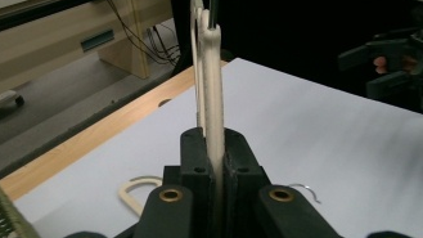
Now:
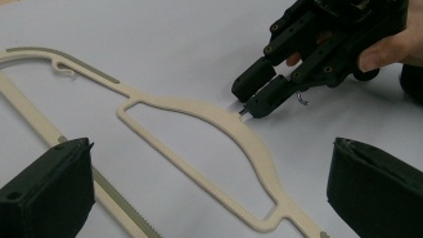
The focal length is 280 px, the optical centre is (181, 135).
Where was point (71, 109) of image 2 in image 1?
hidden
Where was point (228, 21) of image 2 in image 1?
[263, 132]
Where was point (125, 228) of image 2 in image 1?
out of view
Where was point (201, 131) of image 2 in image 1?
hidden
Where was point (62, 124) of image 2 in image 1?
hidden
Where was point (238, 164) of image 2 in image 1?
out of view
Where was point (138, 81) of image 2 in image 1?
hidden
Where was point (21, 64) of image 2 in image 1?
[139, 188]
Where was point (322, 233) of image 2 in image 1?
out of view
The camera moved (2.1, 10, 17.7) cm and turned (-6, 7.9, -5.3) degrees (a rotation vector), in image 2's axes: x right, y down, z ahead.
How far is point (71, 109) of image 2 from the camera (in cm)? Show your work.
In image 1: hidden, so can't triangulate
Depth ≈ 23.6 cm
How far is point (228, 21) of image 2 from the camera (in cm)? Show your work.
In image 1: (263, 132)
Lens distortion: small
Corrected for the turn = (263, 132) rotated by (6, -7.9, 5.3) degrees = (224, 109)
Disparity in y = 109 − 21 = 88 px
Pixels from centre = 109 − 135 = -26 px
Depth = (focal length × move down − pixels from centre × move ahead) / disparity = (280 × 10 − (-26) × 17.7) / 88 = (2800 − (-460.2)) / 88 = 3260.2 / 88 = 37.0 cm
